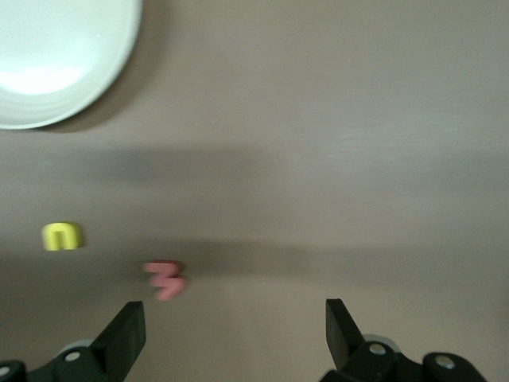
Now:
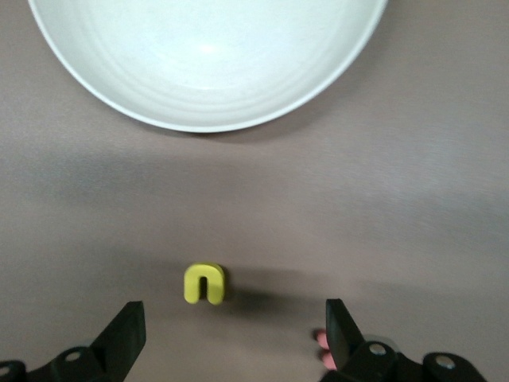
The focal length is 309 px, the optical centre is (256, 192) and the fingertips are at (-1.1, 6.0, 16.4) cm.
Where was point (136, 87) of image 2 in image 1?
out of view
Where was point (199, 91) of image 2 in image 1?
[31, 97]
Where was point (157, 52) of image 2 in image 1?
out of view
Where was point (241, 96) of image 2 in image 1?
[60, 98]
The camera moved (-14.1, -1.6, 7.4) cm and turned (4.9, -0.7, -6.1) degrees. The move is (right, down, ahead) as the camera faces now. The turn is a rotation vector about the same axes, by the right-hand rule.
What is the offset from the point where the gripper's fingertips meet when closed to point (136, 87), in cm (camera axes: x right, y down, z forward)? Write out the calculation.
Same point in image 1: out of view, so can't triangulate
Depth ≈ 18.1 cm
Right of the camera = (x - centre x) × depth / focal length = (136 - 256) × 18.1 / 309 = -7.0 cm
Down from the camera = (y - centre y) × depth / focal length = (87 - 192) × 18.1 / 309 = -6.2 cm
Offset = (right, down, depth) - fingertips = (-7.0, -6.2, 18.1) - (-1.1, 6.0, 16.4) = (-5.9, -12.2, 1.7) cm
Between the fingers? no
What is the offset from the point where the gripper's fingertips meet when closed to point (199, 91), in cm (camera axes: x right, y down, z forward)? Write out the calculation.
Same point in image 1: (31, 97)
Lens distortion: small
Without the rotation = (31, 97) rotated by (-4.9, 0.7, 6.1) degrees = (52, 104)
Parallax in x = 52 - 199 = -147 px
Pixels from centre = 52 - 256 = -204 px
Depth = (focal length × move right - pixels from centre × move ahead) / parallax = (309 × (-14.1) - (-204) × 7.4) / (-147) = (-4356.9 - (-1509.6)) / (-147) = -2847.3 / (-147) = 19.4 cm
Right of the camera = (x - centre x) × depth / focal length = (199 - 256) × 19.4 / 309 = -3.6 cm
Down from the camera = (y - centre y) × depth / focal length = (91 - 192) × 19.4 / 309 = -6.3 cm
Offset = (right, down, depth) - fingertips = (-3.6, -6.3, 19.4) - (-1.1, 6.0, 16.4) = (-2.5, -12.3, 3.0) cm
Between the fingers? no
